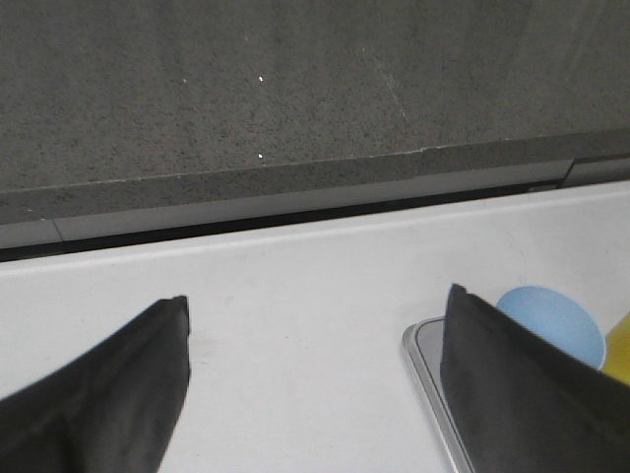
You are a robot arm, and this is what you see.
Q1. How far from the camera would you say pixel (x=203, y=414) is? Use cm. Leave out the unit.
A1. 40.3

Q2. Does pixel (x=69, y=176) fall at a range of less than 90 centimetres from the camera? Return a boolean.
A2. true

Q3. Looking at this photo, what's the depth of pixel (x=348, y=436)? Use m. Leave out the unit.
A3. 0.397

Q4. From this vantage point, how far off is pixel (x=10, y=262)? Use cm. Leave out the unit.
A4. 49.4

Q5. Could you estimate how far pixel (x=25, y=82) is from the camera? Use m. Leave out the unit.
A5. 0.543

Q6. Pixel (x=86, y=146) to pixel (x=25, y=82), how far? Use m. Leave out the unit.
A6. 0.144

